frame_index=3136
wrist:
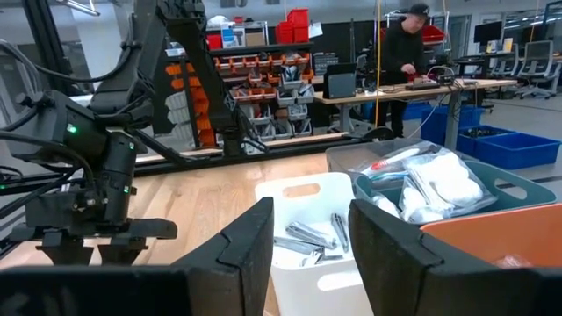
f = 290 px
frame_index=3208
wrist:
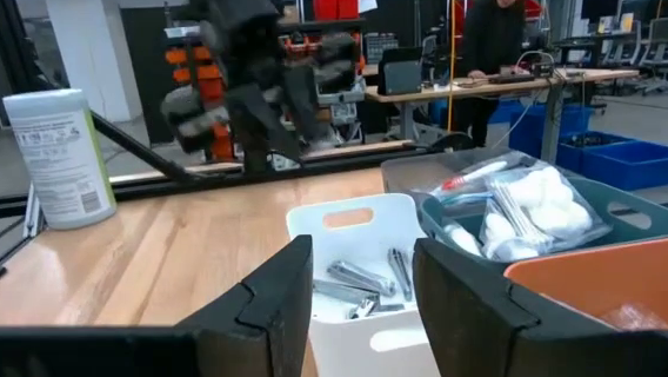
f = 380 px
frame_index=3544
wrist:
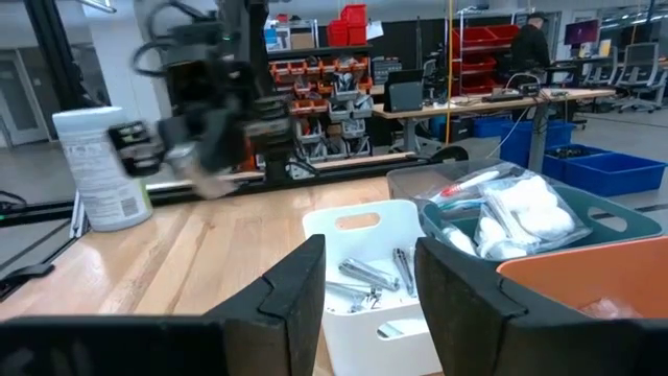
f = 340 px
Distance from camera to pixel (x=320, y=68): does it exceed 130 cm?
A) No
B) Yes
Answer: B) Yes
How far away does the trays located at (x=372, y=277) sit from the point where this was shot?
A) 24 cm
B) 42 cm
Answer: B) 42 cm
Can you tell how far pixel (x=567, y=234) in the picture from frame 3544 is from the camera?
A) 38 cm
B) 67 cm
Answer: A) 38 cm
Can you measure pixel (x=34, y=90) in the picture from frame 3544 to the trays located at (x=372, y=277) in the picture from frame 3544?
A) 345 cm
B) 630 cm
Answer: B) 630 cm
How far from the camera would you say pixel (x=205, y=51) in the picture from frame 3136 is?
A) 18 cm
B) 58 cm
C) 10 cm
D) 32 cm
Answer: B) 58 cm
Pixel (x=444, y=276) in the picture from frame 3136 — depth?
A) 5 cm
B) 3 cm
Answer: A) 5 cm
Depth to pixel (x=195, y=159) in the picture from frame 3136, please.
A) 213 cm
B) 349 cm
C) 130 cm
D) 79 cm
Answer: D) 79 cm
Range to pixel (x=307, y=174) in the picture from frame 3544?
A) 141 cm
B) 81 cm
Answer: B) 81 cm
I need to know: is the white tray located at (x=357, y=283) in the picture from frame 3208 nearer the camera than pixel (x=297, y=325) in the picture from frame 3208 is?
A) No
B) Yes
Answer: A) No
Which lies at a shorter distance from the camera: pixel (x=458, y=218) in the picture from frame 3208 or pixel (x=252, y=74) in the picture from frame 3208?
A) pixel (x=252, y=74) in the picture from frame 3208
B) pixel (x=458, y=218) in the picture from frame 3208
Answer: A) pixel (x=252, y=74) in the picture from frame 3208
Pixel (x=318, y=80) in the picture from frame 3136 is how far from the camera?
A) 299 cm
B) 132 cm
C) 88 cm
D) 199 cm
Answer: A) 299 cm
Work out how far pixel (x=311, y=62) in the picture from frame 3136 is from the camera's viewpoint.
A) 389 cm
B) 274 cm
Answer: B) 274 cm
